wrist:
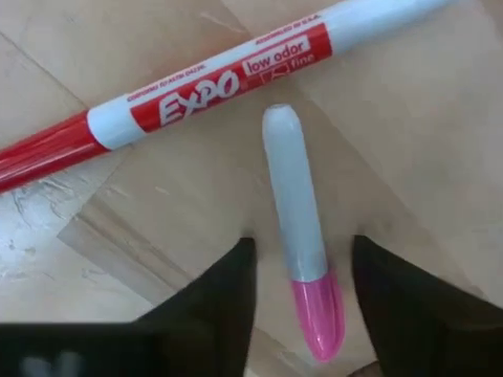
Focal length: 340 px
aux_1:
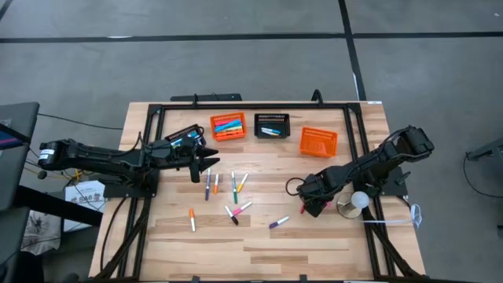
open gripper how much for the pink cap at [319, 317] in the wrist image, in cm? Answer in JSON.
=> {"answer_cm": 1.5}
